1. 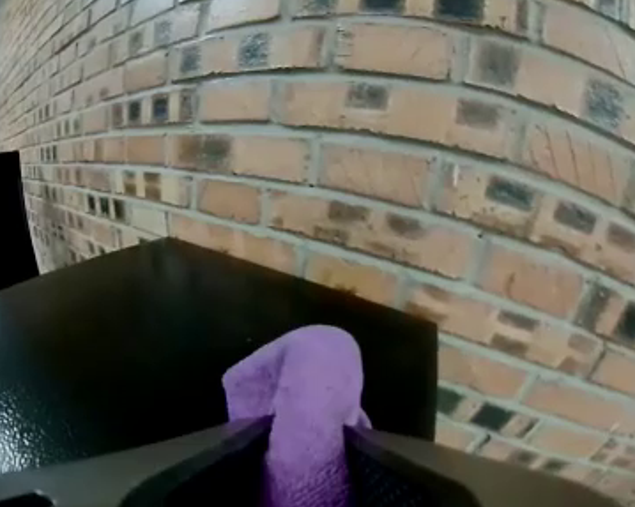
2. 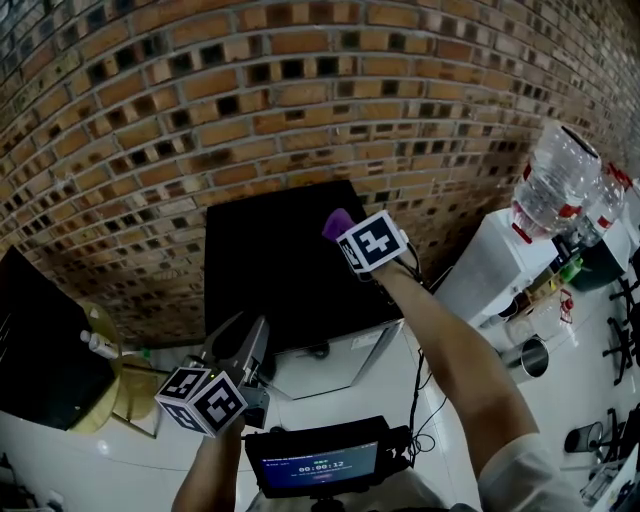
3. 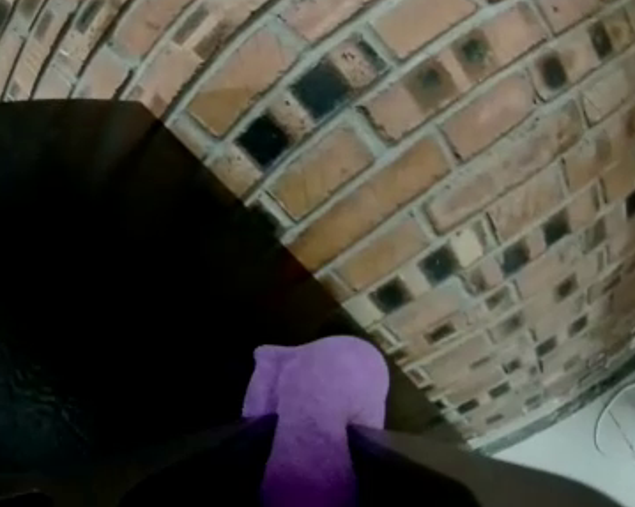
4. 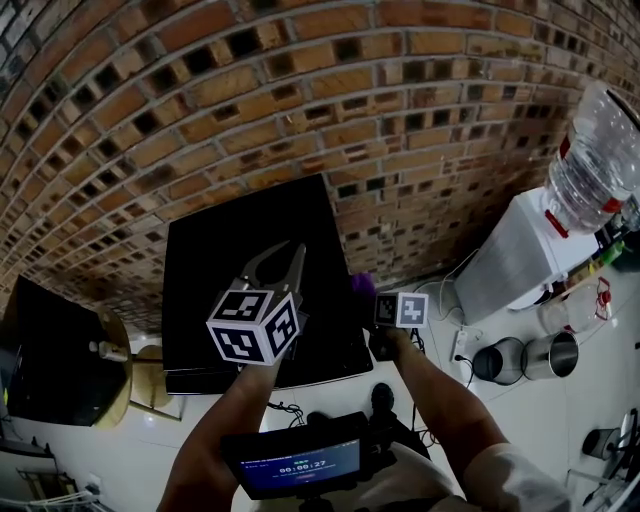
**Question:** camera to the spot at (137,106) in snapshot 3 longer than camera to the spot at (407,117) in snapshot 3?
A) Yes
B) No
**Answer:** B

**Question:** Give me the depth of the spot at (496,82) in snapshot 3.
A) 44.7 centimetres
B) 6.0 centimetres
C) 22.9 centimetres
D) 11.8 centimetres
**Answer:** C

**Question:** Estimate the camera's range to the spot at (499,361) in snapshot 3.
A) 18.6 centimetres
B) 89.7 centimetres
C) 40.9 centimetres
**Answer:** C

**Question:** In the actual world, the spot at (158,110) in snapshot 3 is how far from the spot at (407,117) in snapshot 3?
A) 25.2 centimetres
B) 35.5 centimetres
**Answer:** A

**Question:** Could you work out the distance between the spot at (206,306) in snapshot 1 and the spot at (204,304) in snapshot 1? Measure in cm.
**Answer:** 0.4 centimetres

